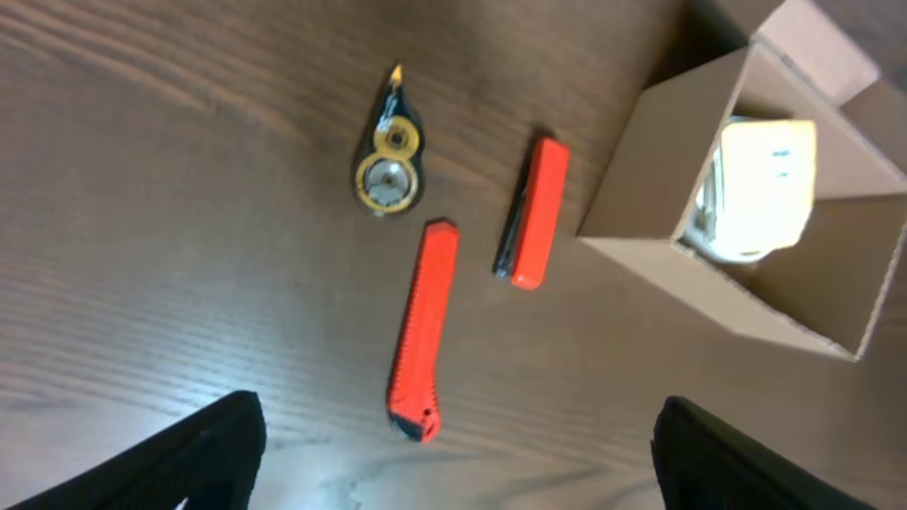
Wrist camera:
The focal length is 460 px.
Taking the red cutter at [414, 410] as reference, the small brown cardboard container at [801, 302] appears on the right side in the photo.
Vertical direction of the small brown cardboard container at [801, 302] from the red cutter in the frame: up
